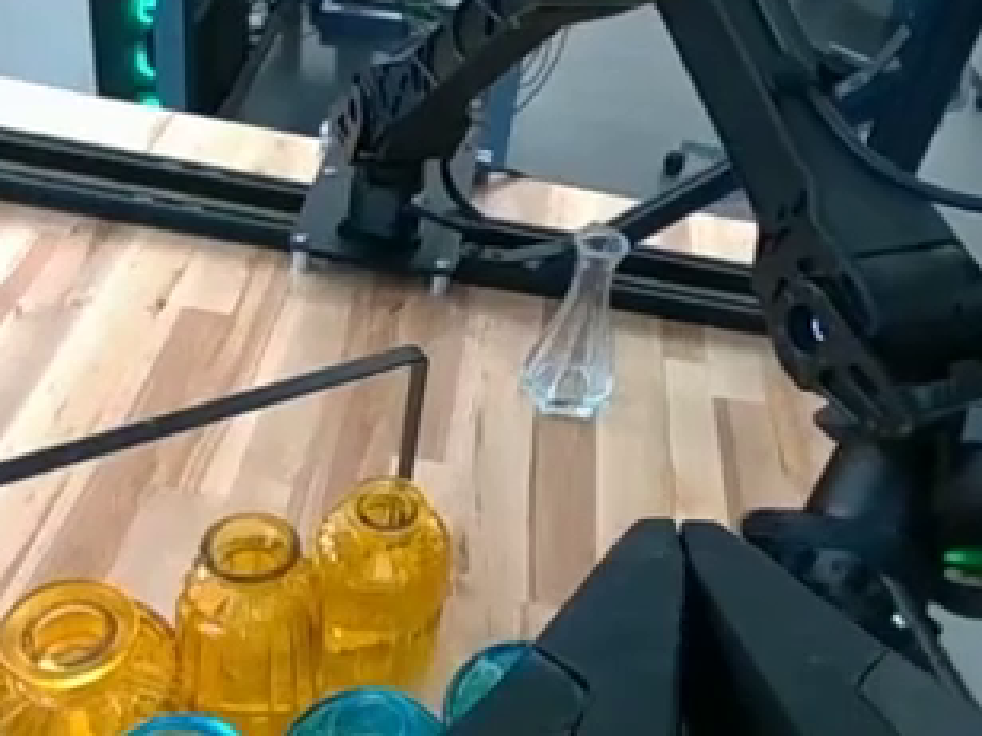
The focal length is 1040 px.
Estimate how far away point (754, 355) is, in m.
0.834
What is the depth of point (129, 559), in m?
0.558
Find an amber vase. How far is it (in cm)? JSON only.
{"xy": [250, 584], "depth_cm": 38.2}
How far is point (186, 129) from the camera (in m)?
0.903
